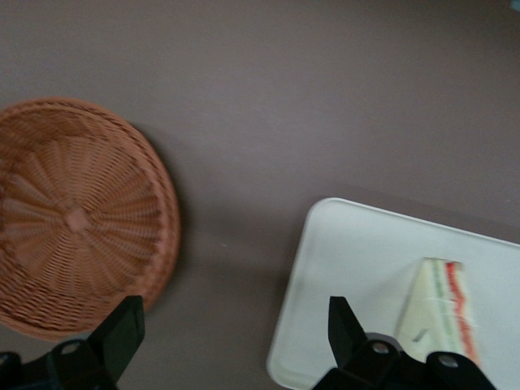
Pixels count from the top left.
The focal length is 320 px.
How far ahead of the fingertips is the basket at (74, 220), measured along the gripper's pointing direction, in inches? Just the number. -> 9.8
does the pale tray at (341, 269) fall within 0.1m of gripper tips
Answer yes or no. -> no
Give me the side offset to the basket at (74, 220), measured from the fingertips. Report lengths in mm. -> left by 232
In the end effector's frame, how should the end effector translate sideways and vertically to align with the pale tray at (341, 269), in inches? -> right by 4.6 and down by 3.1
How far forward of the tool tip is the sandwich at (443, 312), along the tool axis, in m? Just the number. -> 0.168
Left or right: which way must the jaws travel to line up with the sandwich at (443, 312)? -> right
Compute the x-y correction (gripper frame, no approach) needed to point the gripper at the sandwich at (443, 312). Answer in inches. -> right by 8.4 and down by 4.0
